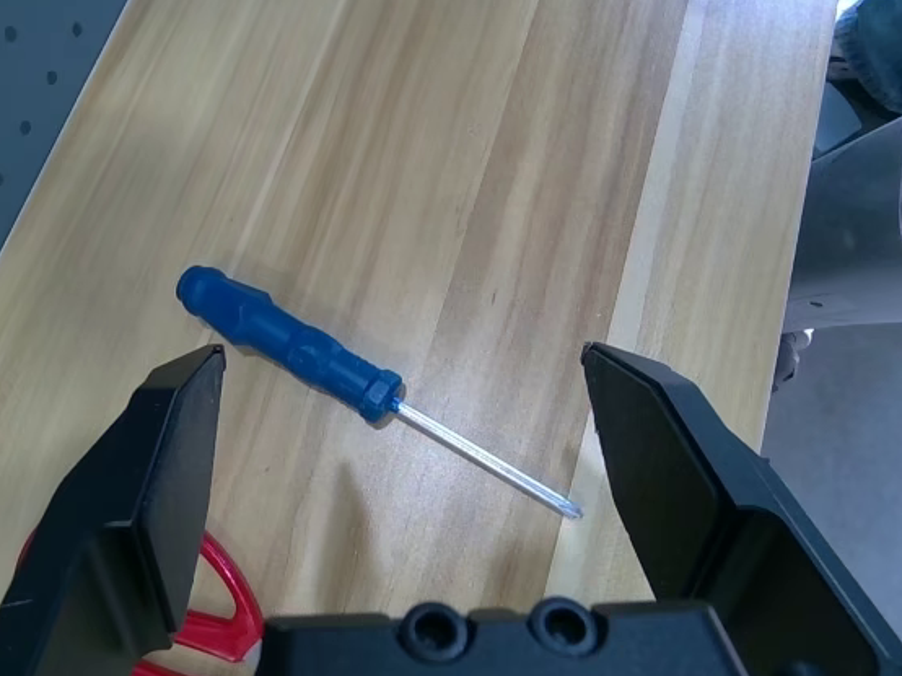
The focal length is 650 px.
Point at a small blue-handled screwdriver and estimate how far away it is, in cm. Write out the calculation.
Location: (295, 341)
Opposite edges: (180, 278), (580, 510)
Apparent size = sqrt((580 - 180)**2 + (510 - 278)**2) = 462 px
Physical size ~ 15.6 cm
Depth = focal length * physical size / apparent size = 650 * 15.6 / 462 = 21.9 cm
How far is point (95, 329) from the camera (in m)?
0.242
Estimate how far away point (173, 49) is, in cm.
27.4
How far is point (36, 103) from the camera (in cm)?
24.9
